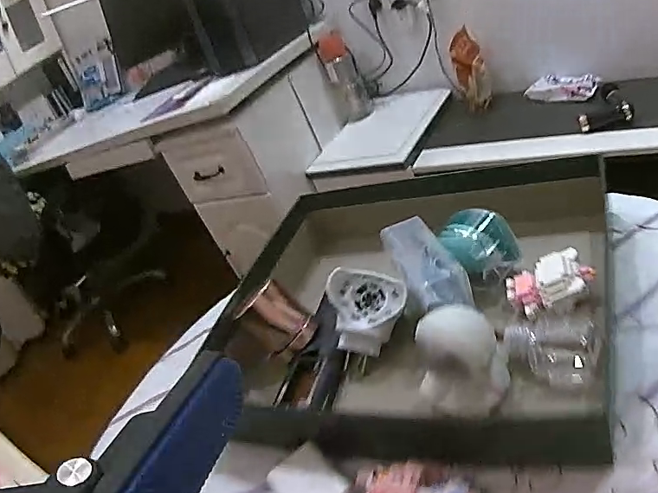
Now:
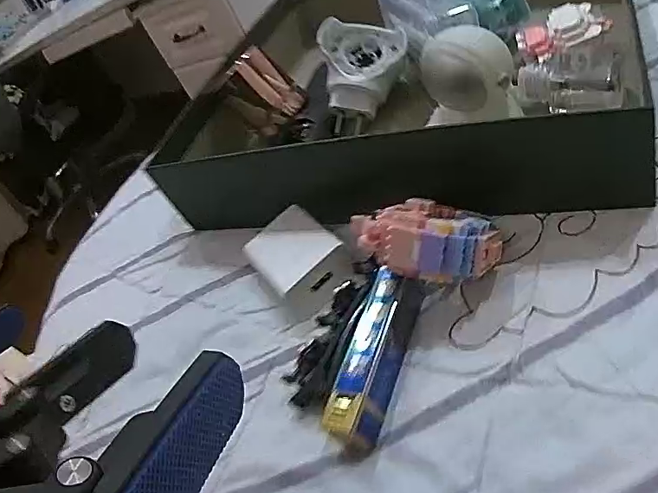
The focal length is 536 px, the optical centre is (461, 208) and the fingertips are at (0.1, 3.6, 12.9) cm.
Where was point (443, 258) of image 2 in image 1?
out of view
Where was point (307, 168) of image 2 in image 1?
[319, 422]
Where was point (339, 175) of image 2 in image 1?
[346, 429]
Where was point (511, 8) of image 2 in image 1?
[503, 252]
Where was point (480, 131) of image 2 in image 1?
[462, 423]
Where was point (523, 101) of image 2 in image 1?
[507, 357]
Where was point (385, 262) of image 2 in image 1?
out of view
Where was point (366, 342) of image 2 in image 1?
out of view
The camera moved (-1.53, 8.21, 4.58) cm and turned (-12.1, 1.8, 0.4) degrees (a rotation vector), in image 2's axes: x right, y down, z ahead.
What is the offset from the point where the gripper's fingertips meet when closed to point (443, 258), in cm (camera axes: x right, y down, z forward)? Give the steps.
In image 1: out of view, so can't triangulate
Estimated depth ~ 20.6 cm
Right of the camera = (x - centre x) * depth / focal length = (443 - 461) * 20.6 / 536 = -0.7 cm
Down from the camera = (y - centre y) * depth / focal length = (258 - 208) * 20.6 / 536 = 1.9 cm
From the fingertips = (right, down, depth) - fingertips = (-0.7, 1.9, 20.6) - (0.1, 3.6, 12.9) = (-0.8, -1.7, 7.7) cm
Between the fingers? no
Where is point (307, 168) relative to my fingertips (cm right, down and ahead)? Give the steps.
In image 1: (319, 422)
Lens distortion: too large to triangulate
Estimated depth ~ 25.0 cm
Right of the camera ~ -7.4 cm
Down from the camera ~ -1.9 cm
From the fingertips = (right, down, depth) - fingertips = (-7.4, -1.9, 25.0) - (0.1, 3.6, 12.9) = (-7.5, -5.5, 12.1) cm
Between the fingers? no
